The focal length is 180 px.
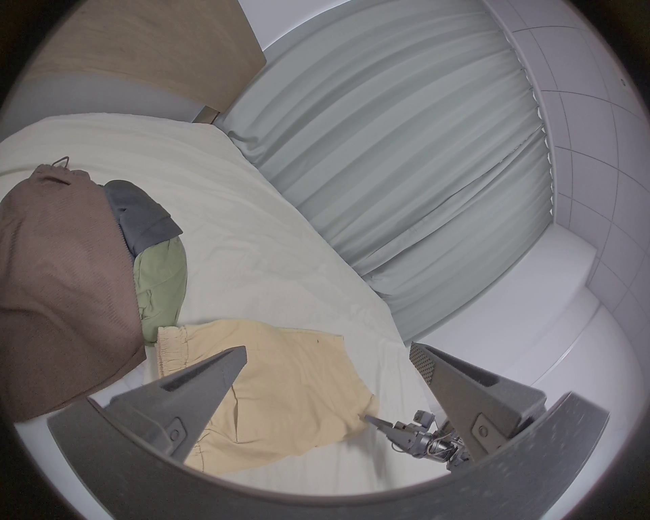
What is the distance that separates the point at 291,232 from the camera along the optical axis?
77.8 cm

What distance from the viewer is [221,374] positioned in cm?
6.4

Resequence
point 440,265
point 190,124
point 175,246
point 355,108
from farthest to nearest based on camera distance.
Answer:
point 440,265, point 355,108, point 190,124, point 175,246

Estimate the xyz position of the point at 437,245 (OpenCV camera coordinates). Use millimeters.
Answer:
(927, -126, 1286)

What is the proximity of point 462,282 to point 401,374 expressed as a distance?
131.6 centimetres

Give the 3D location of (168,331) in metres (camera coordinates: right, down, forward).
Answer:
(-0.170, 0.077, 0.143)

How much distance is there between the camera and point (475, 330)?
1461 millimetres

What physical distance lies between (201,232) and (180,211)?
65mm

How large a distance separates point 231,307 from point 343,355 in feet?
1.15

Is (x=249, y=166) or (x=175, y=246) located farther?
(x=249, y=166)

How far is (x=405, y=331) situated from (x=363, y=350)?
1526 millimetres

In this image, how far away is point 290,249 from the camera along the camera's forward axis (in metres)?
0.65

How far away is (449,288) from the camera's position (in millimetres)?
1537

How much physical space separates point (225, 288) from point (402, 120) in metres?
1.26

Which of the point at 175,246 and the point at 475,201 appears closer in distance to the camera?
the point at 175,246

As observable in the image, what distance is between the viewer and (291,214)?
944mm

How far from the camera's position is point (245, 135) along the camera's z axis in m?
0.82

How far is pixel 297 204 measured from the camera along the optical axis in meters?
1.12

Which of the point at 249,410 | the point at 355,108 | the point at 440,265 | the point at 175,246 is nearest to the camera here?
the point at 249,410

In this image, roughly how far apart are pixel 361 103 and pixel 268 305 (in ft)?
3.78

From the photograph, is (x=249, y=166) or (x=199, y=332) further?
(x=249, y=166)

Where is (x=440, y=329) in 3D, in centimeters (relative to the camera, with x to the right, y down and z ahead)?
(135.5, 80.5, 175.0)

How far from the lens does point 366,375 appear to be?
1.655 ft
